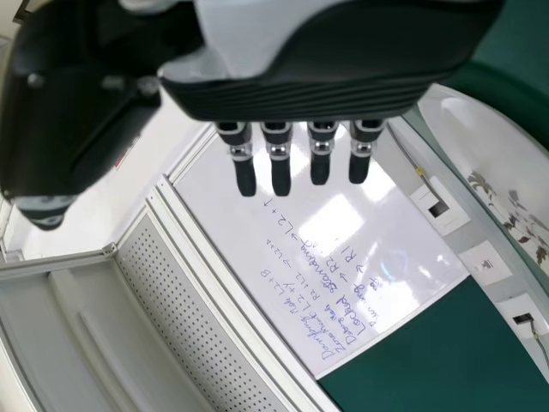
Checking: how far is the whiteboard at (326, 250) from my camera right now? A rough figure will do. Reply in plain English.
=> The whiteboard at (326, 250) sits 80cm from the camera.
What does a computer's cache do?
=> Keeps often-used data quickly accessible
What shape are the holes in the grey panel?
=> They are small and round.
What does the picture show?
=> A black and white robot hand hangs over a tilted view of a glossy whiteboard with handwriting, next to a green surface and some wall sockets.
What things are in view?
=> There is a robot hand, a whiteboard with writing, a perforated grey panel, wall sockets with plugs, a green surface and a pale curved object with a leafy pattern.
